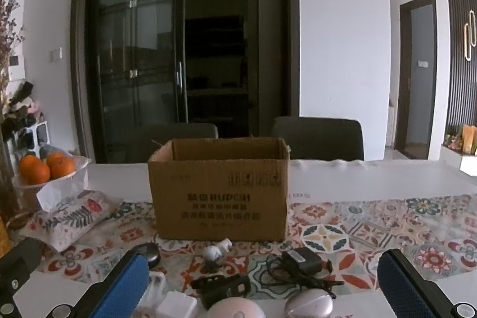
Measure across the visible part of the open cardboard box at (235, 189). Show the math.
Actual size ≈ 22.9 cm
Edges: (150, 189), (288, 189)
Apparent size = 288 − 150 = 138 px
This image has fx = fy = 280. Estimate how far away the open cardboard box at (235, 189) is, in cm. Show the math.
Depth = focal length × actual size ÷ apparent size = 280 × 22.9 ÷ 138 = 46.5 cm
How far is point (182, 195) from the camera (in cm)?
44.2
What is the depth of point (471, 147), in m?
2.155
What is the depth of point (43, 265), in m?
0.370
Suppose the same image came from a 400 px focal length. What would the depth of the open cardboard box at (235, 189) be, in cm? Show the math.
Depth = focal length × actual size ÷ apparent size = 400 × 22.9 ÷ 138 = 66.4 cm
